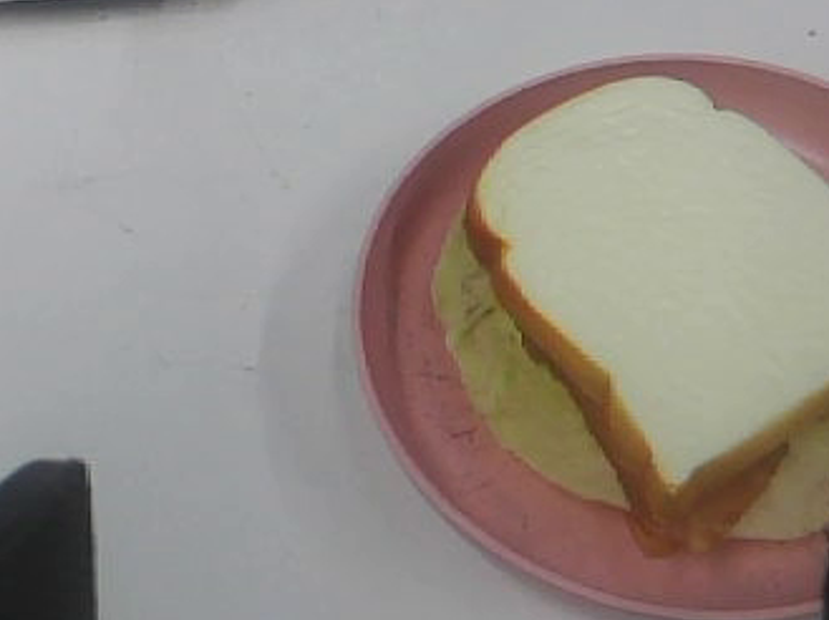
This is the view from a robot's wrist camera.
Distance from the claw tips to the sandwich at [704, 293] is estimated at 254 mm.
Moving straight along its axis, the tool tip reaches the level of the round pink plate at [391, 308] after 279 mm.
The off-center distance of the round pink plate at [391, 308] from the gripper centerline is 17 mm left.
